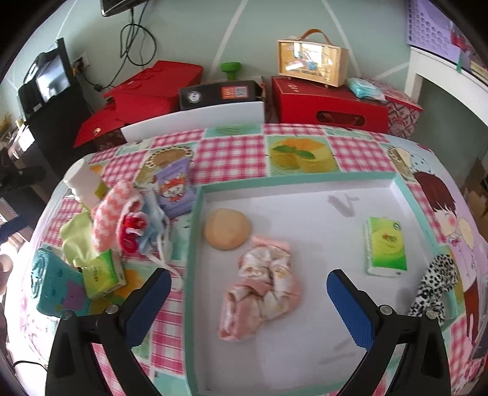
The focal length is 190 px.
<question>In the camera's frame, with x forward, y right, z up, what is the (x, y, z) position of the green tissue pack in cm?</question>
<answer>(15.5, 14.5, -3.4)</answer>
<question>Along the camera axes (x forward, y right, z up), how far is the purple cartoon packet from the camera in each direction? Give signed values in cm.</question>
<answer>(24.4, -9.9, 3.5)</answer>
<question>Express the location of the tan bun-shaped toy relative to the camera as a 3D vector in cm, with the axes being x forward, y right, z up.</question>
<answer>(19.6, -2.1, -1.5)</answer>
